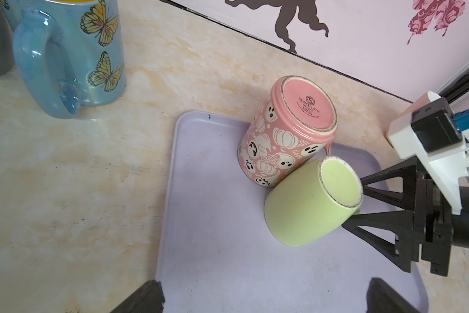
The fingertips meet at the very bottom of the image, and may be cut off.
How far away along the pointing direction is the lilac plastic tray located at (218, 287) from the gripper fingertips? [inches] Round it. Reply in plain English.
That'd be 3 inches.
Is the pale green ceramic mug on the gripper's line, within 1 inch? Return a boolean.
False
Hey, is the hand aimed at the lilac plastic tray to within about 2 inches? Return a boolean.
False
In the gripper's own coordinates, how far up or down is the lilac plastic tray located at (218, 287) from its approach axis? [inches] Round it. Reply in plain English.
Go 4 inches down.
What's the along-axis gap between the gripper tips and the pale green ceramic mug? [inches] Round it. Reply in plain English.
Around 5 inches to go.
